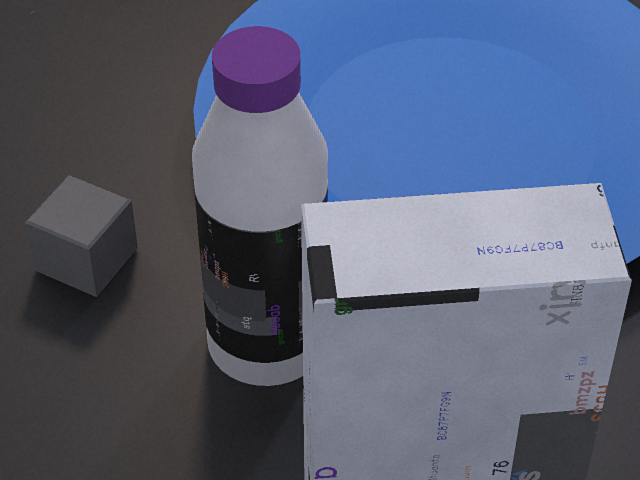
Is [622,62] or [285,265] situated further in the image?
[622,62]

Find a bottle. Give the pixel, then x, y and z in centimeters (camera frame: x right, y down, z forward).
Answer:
(256, 204), at (-2.2, -1.2, 53.7)

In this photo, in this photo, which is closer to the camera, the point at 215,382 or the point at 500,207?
the point at 500,207

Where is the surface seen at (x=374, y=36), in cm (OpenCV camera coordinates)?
(2.7, -10.0, 75.0)

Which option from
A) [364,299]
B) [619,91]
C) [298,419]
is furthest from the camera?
[619,91]

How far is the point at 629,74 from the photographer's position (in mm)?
722

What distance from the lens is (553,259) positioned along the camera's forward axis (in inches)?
17.04

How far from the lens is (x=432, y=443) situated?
478 mm

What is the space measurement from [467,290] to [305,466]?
13.9 cm

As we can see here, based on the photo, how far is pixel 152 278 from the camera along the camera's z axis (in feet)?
2.140

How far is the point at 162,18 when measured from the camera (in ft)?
2.524

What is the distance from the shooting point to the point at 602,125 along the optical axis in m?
0.709

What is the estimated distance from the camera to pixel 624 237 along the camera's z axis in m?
0.646

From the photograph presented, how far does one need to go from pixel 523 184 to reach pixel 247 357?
162 mm

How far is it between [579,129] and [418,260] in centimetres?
29.7

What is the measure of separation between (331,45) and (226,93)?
0.769 ft

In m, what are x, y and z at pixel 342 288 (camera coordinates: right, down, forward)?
(0.006, 0.013, 0.426)

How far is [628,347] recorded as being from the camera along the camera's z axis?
627mm
